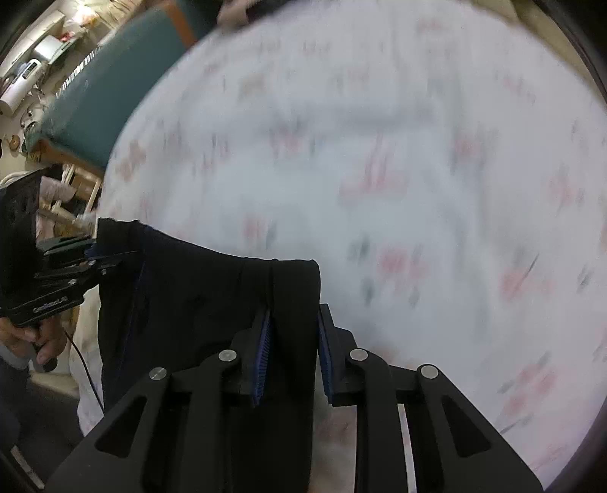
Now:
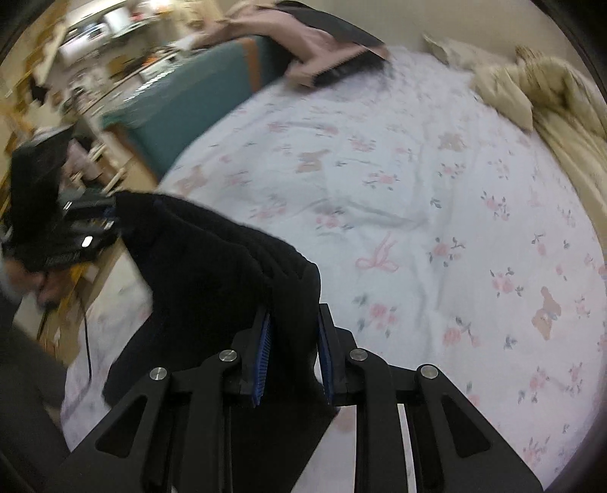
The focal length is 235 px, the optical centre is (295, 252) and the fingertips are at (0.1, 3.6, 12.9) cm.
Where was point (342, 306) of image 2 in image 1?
[333, 263]
